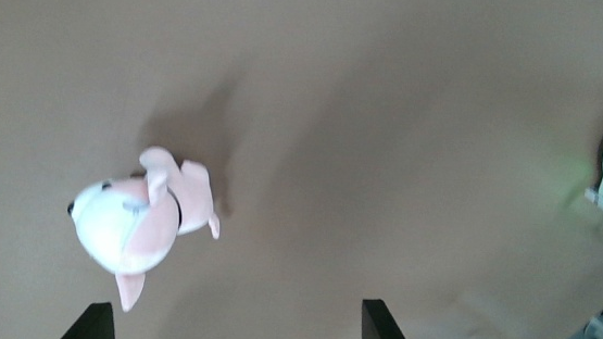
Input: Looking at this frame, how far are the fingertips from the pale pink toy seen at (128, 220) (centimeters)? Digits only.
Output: 28.9
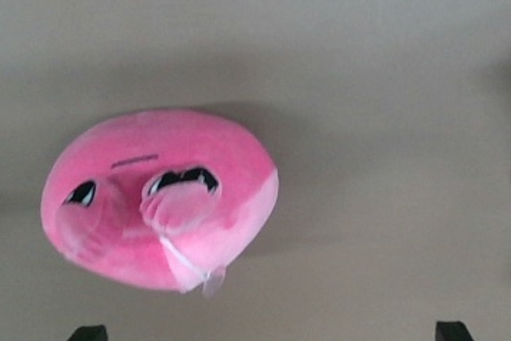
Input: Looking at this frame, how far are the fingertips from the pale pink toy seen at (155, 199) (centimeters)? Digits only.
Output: 19.9
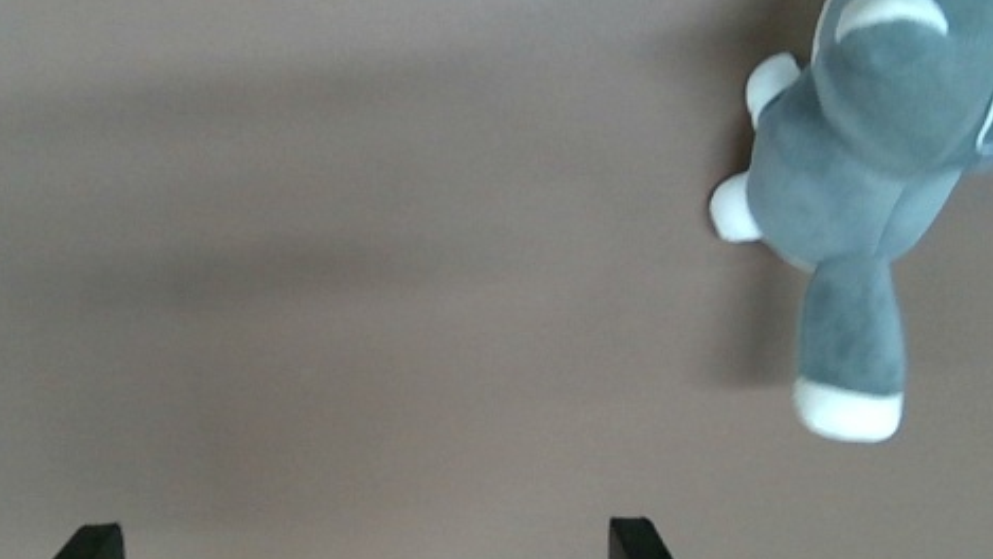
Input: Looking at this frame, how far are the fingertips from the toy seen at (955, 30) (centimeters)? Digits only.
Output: 31.6
